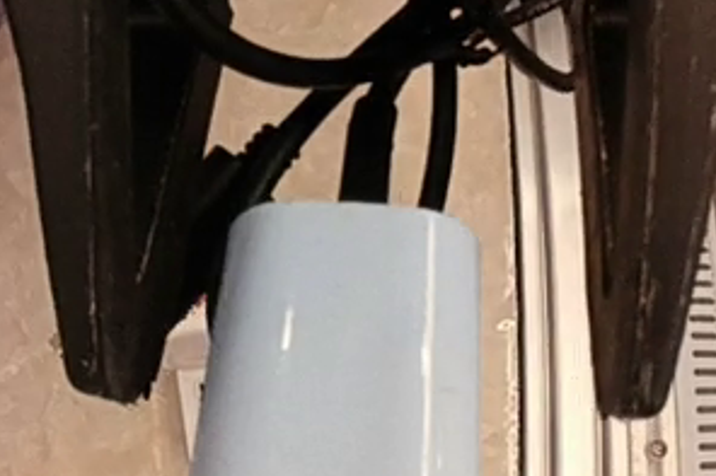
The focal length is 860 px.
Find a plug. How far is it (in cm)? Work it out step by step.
Pixel: (330, 426)
Opposite edges: (200, 426), (479, 447)
Apparent size = sqrt((479 - 200)**2 + (447 - 426)**2) = 280 px
Physical size ~ 2.6 cm
Depth = focal length * physical size / apparent size = 860 * 2.6 / 280 = 8.0 cm
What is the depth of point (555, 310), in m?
0.47
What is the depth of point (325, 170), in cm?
50.3
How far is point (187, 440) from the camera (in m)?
0.41
